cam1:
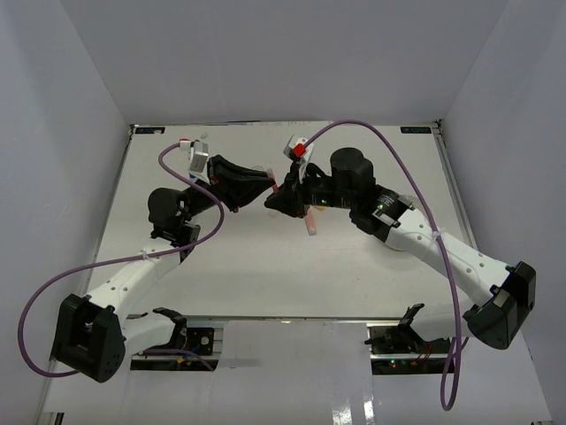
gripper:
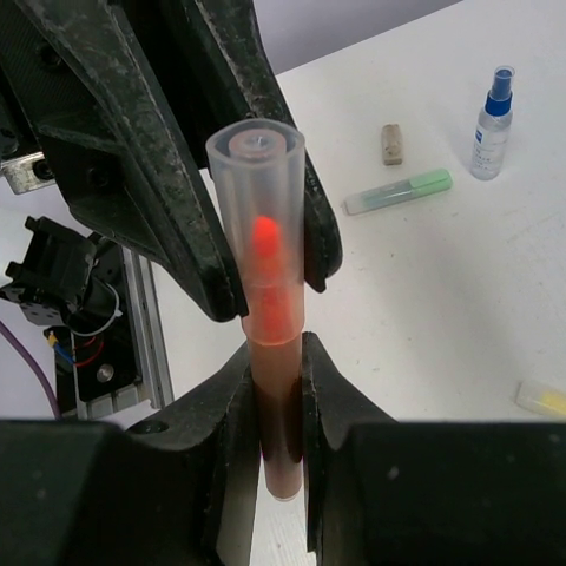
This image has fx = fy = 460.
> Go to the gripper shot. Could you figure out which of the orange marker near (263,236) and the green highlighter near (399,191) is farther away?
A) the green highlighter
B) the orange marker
A) the green highlighter
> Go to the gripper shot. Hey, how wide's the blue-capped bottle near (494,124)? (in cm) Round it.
3 cm
